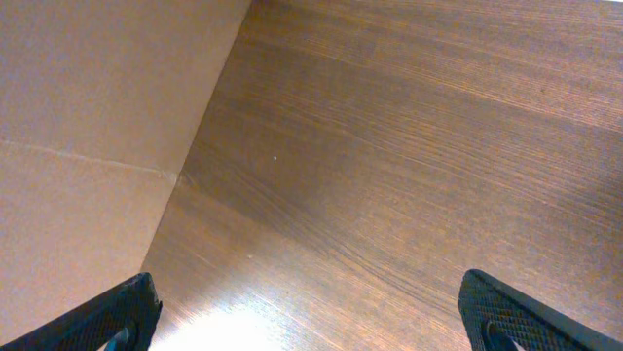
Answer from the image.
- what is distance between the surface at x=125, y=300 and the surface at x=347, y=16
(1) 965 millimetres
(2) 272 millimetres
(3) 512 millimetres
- (3)
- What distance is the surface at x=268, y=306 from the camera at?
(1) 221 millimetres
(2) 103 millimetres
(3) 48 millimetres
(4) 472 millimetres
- (4)
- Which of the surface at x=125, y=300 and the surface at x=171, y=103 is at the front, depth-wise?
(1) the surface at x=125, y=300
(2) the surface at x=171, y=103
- (1)
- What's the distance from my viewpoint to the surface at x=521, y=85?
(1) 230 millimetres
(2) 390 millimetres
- (2)
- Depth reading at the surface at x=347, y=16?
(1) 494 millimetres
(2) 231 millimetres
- (1)
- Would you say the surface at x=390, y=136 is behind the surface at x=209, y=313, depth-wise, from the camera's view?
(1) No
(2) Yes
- (1)
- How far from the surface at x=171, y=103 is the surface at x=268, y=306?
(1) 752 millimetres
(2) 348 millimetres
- (2)
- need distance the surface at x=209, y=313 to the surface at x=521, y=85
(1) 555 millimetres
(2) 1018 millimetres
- (1)
